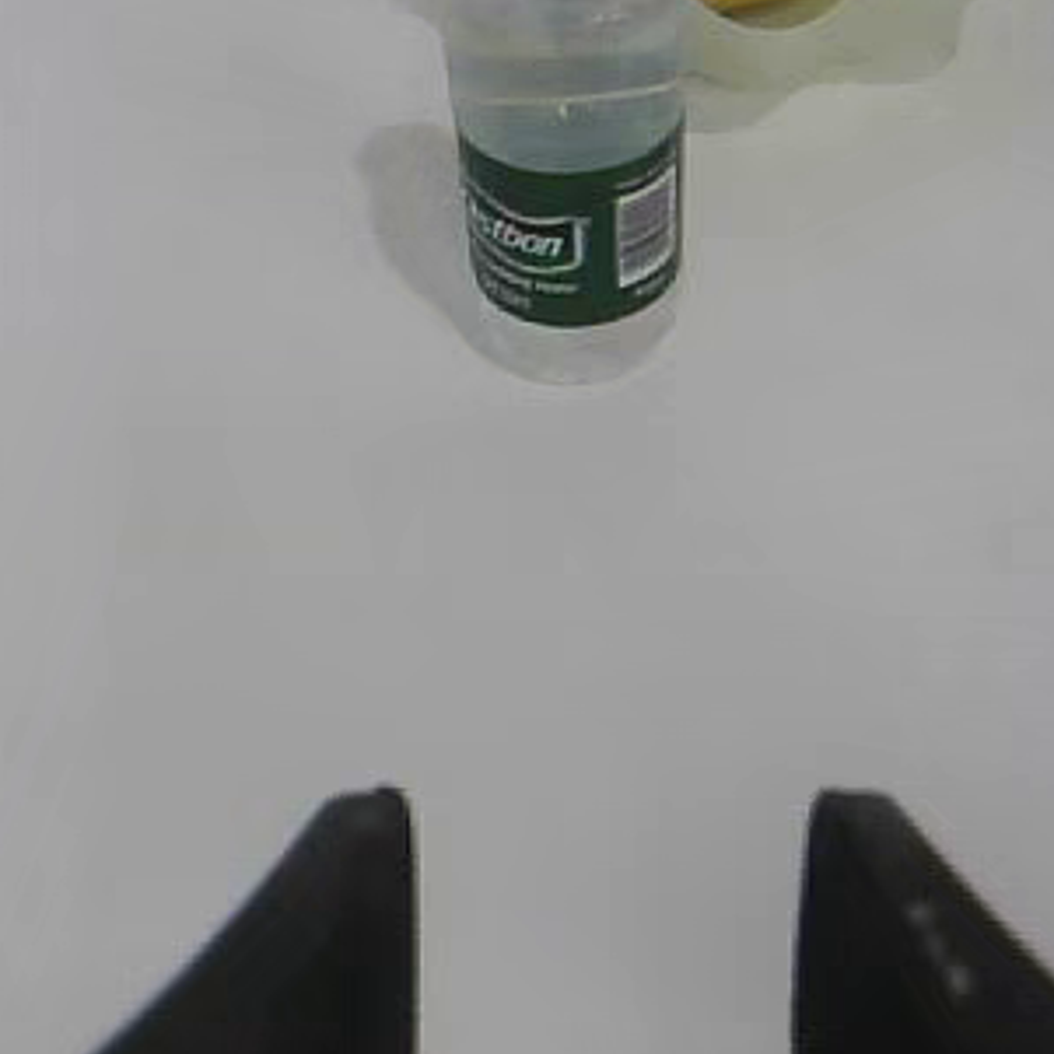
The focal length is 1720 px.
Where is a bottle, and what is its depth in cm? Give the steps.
Location: (558, 19)
Edges: (446, 42), (681, 42)
Size in pixels = 681 - 446 = 235 px
True size ~ 5.5 cm
Distance = focal length * true size / size in pixels = 1720 * 5.5 / 235 = 40.3 cm
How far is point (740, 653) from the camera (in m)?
0.408
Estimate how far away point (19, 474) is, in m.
0.451
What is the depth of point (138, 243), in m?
0.510
